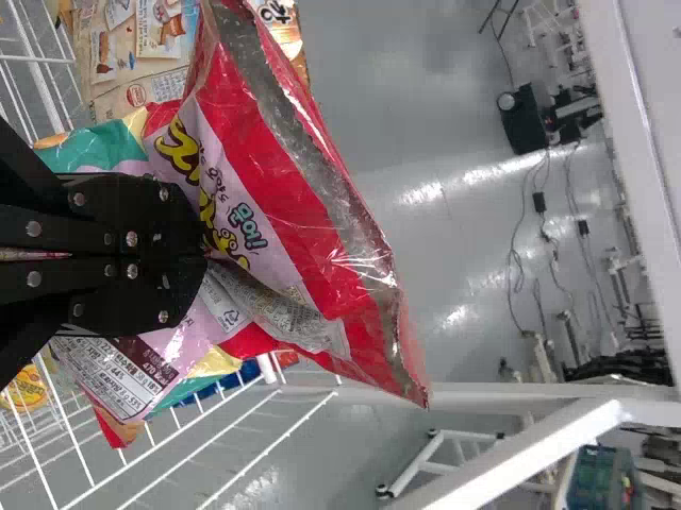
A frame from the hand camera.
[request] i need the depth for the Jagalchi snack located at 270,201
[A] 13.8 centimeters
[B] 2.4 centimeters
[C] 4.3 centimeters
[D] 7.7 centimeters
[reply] [A]
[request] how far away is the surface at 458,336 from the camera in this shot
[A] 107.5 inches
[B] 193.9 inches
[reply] [A]
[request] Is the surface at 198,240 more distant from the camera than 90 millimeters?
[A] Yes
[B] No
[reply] [A]
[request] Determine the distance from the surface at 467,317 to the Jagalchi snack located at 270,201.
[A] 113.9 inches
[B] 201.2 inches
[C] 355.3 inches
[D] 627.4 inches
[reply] [A]
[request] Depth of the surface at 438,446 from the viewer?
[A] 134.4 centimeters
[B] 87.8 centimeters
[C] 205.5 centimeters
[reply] [C]
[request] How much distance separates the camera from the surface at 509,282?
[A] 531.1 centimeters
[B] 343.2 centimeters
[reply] [B]
